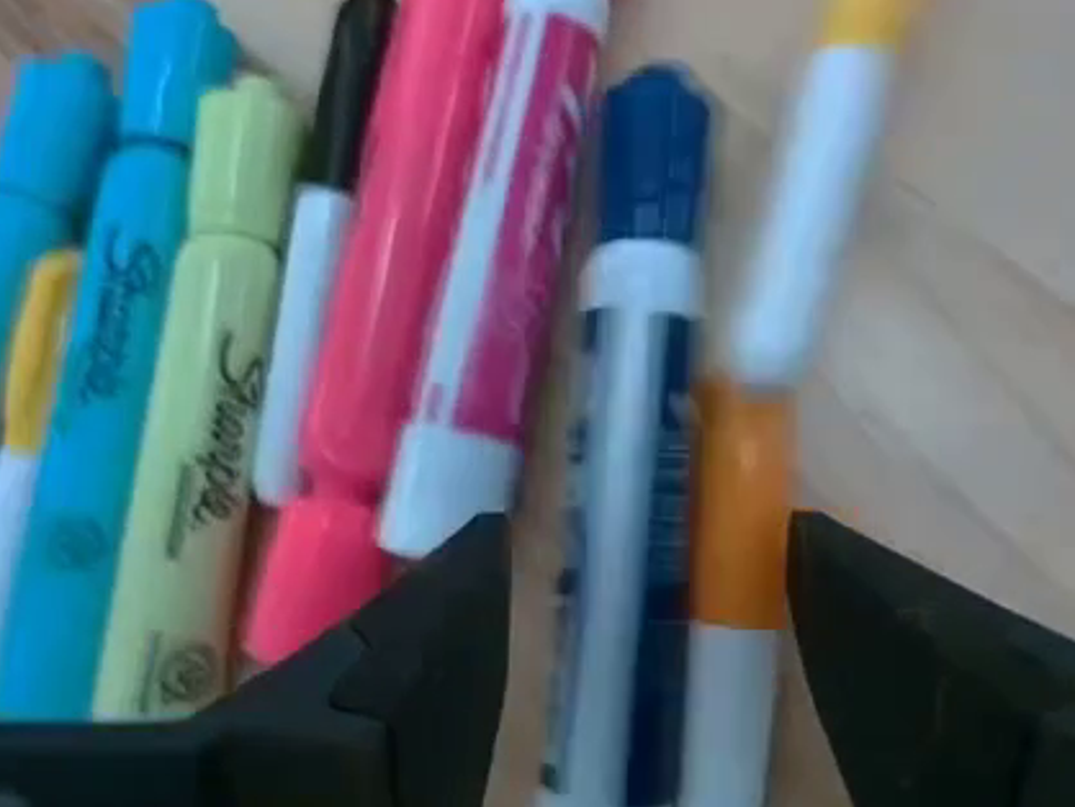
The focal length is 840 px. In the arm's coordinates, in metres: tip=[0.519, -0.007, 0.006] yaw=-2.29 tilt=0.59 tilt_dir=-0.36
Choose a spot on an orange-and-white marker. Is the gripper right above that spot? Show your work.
Orange-and-white marker: at (770, 340)
Where the gripper would land: (652, 538)
Error right in the picture ≈ 0.016 m
Error up in the picture ≈ 0.027 m
Picture right, in the arm's axes = (cos(yaw), sin(yaw)) = (cos(-2.29), sin(-2.29)) = (-0.659, -0.752)
Picture up, in the arm's axes = (-sin(yaw), cos(yaw)) = (0.752, -0.659)
Move = error right × picture right + error up × picture up = 0.016 × (-0.659, -0.752) + 0.027 × (0.752, -0.659) = (0.010, -0.030) m
New position = tip + move = (0.519, -0.007) + (0.010, -0.030) = (0.529, -0.037) m
Length of the move = √(0.010² + (-0.030)²) = 0.032 m
Lined up (within 0.02 m)? 0.032 ≥ 0.02, so no
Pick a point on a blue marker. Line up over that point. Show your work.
Blue marker: at (633, 420)
Where the gripper would land: (652, 538)
Error right in the picture ≈ -0.002 m
Error up in the picture ≈ 0.016 m
Picture right, in the arm's axes = (cos(yaw), sin(yaw)) = (cos(-2.29), sin(-2.29)) = (-0.659, -0.752)
Picture up, in the arm's axes = (-sin(yaw), cos(yaw)) = (0.752, -0.659)
Move = error right × picture right + error up × picture up = -0.002 × (-0.659, -0.752) + 0.016 × (0.752, -0.659) = (0.013, -0.009) m
New position = tip + move = (0.519, -0.007) + (0.013, -0.009) = (0.532, -0.016) m
Length of the move = √(0.013² + (-0.009)²) = 0.016 m
Lined up to begin with (within 0.02 m)? 0.016 < 0.02, so yes
